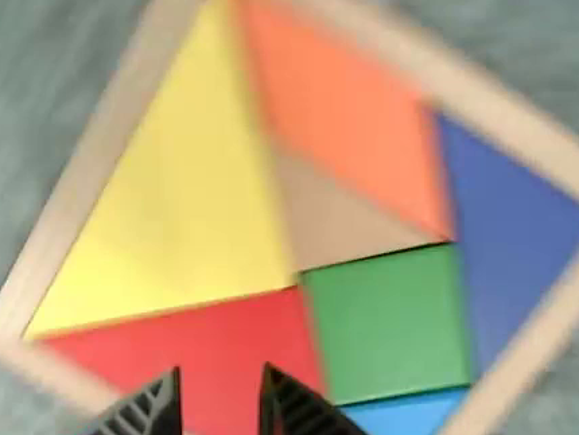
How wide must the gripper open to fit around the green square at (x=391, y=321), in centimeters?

About 3.4 centimeters.

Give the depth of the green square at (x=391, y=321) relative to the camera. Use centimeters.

Its depth is about 14.1 centimeters.

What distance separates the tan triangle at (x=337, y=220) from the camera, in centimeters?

Around 13.5 centimeters.

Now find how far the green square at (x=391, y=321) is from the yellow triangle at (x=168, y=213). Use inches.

It comes to 2.2 inches.

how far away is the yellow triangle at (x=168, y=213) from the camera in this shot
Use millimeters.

It's about 137 millimeters away.

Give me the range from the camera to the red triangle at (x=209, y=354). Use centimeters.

Close to 14.8 centimeters.

